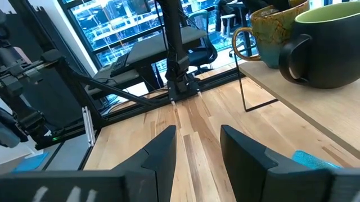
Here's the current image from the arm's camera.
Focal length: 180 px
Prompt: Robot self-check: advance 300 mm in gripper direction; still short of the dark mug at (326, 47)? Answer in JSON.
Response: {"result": false}

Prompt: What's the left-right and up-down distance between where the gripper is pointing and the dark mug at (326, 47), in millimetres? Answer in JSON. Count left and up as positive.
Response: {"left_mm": -178, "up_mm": 38}

